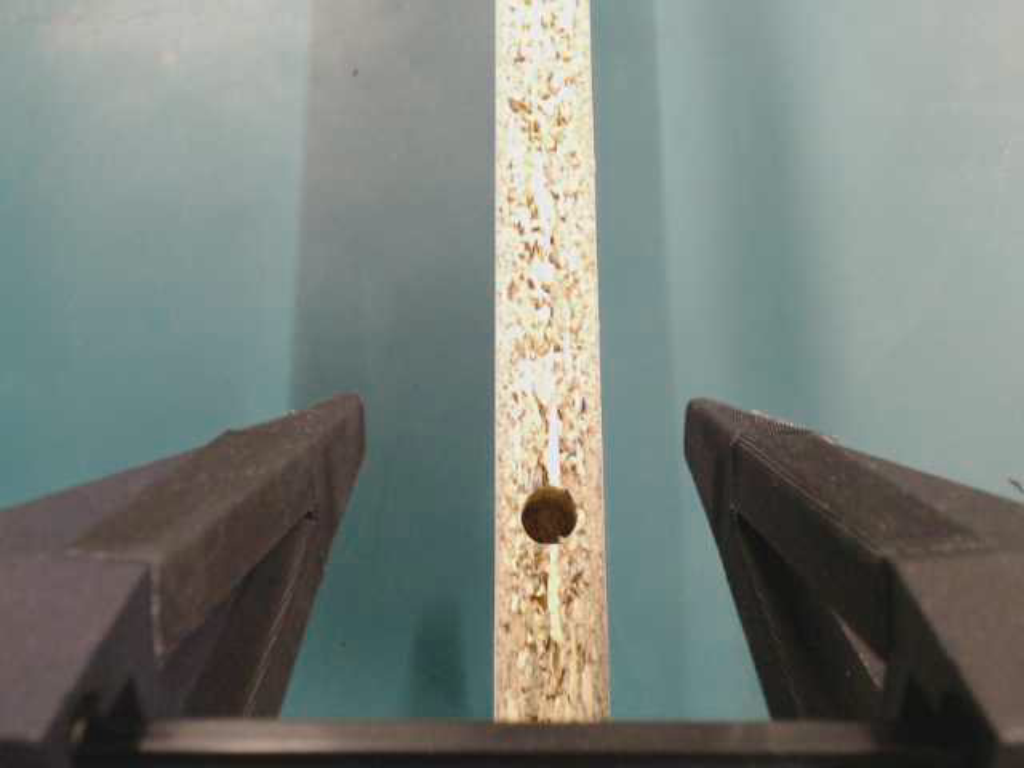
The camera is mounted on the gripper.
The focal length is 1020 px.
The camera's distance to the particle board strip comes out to 5.2 inches.
